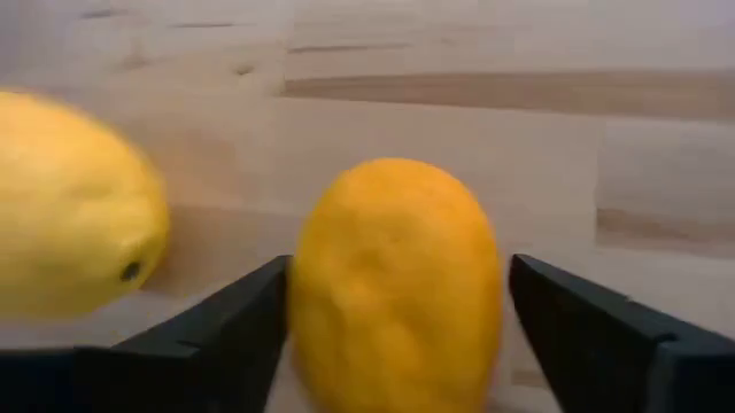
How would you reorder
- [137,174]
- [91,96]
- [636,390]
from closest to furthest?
[636,390] < [137,174] < [91,96]

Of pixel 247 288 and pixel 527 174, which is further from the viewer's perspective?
pixel 527 174

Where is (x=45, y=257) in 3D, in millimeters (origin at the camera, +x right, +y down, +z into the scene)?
(-89, 13, 99)

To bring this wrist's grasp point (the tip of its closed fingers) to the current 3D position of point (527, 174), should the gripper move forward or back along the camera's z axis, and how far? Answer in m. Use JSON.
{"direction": "forward", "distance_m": 0.019}

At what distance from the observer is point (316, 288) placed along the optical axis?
0.091 m

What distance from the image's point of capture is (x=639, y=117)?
0.412 ft

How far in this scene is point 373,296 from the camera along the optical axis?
8.6 centimetres

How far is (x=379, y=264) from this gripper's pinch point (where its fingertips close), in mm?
25

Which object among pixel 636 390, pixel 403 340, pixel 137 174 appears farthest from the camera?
pixel 137 174

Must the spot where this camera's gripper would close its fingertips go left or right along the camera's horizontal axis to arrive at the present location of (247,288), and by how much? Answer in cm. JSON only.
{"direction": "left", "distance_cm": 3.8}

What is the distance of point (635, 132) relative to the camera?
12.5cm

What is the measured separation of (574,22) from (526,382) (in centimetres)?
12.6

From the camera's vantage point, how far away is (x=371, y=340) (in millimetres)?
84

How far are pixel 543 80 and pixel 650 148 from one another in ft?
0.137

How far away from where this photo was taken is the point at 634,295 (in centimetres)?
12.0

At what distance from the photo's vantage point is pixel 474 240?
0.089 metres

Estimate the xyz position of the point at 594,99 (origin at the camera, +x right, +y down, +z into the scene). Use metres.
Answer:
(0.076, -0.038, 0.128)

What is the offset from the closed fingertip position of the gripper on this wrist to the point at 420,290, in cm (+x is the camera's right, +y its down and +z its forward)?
(0.0, 0.0, -2.5)

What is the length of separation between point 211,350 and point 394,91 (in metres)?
0.108

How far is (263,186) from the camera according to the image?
0.463ft

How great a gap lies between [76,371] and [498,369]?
0.389 feet

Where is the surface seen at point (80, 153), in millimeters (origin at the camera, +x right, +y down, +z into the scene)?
(-84, -16, 106)

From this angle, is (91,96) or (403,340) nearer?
(403,340)

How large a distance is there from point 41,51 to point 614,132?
23.4cm

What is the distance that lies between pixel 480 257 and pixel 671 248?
0.078 metres

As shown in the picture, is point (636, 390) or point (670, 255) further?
point (670, 255)

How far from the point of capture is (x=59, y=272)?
4.01 inches
